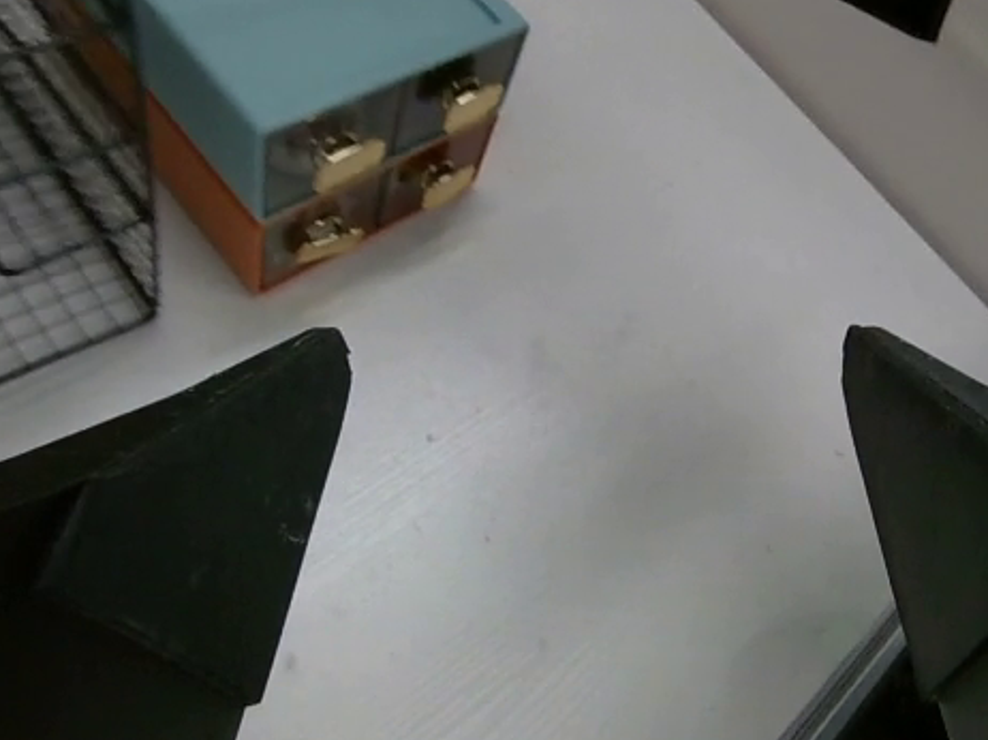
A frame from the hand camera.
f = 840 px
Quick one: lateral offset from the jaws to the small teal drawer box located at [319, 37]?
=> Left 14.0 centimeters.
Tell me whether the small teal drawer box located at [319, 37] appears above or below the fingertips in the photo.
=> Above.
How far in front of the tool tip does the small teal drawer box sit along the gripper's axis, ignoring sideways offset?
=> 25.5 centimeters.
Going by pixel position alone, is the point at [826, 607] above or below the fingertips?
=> Below.
